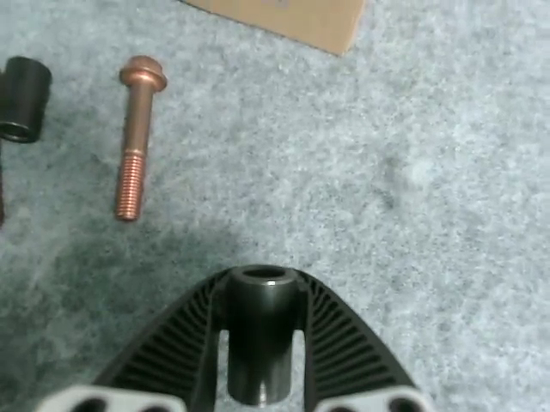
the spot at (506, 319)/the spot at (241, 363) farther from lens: the spot at (506, 319)
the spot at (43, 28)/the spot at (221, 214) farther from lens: the spot at (43, 28)
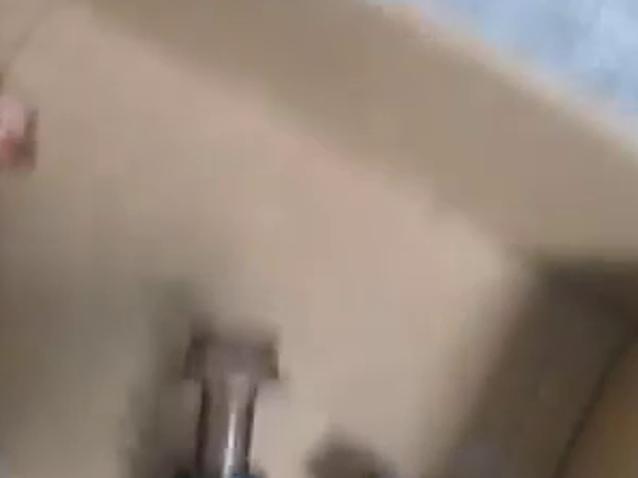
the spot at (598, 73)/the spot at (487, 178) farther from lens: the spot at (598, 73)
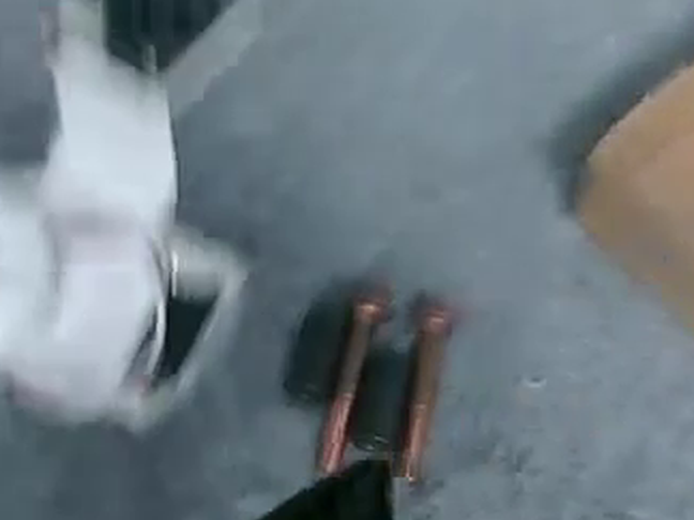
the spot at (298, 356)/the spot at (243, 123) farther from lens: the spot at (243, 123)
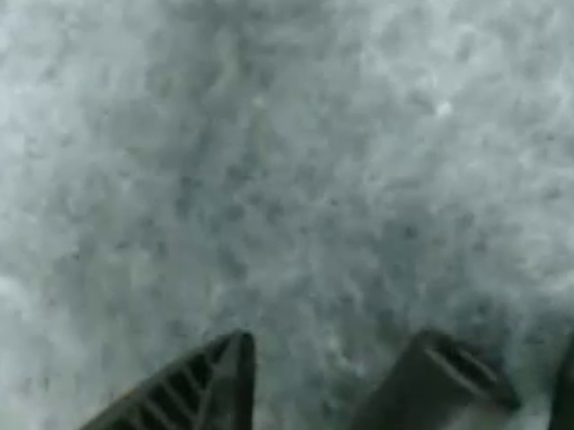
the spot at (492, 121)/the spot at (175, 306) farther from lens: the spot at (175, 306)
